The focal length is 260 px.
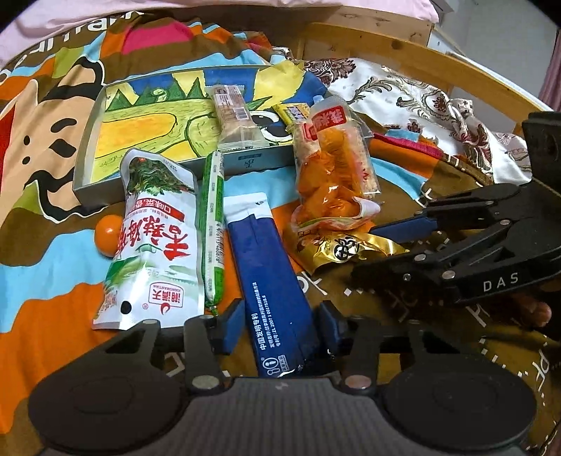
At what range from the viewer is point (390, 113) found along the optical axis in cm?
34.9

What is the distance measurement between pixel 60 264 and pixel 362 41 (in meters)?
0.667

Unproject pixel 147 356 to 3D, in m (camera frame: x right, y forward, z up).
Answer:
(-0.041, 0.066, -0.034)

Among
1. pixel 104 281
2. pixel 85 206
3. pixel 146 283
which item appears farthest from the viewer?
pixel 85 206

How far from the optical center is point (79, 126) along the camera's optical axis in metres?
0.266

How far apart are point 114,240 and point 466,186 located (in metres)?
0.347

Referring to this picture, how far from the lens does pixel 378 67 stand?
383 millimetres

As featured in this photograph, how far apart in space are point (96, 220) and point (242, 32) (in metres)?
0.588

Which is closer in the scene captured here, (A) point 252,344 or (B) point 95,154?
(A) point 252,344

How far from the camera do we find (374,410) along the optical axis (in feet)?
0.157

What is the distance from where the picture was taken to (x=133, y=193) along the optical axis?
0.167 metres

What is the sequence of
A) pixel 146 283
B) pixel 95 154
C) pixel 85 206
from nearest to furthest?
pixel 146 283 → pixel 85 206 → pixel 95 154

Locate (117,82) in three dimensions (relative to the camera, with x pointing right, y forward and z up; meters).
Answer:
(-0.266, 0.294, 0.258)

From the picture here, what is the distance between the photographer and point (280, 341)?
0.461 feet

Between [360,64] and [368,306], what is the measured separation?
1.497 ft

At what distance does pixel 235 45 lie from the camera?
410 mm

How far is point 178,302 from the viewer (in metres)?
0.141

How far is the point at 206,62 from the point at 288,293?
443 mm

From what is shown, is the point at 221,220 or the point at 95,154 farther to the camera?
the point at 95,154

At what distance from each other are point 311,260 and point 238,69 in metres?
0.388

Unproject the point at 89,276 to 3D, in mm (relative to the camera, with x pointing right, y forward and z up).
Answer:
(-146, 156, -25)

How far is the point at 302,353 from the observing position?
137 mm
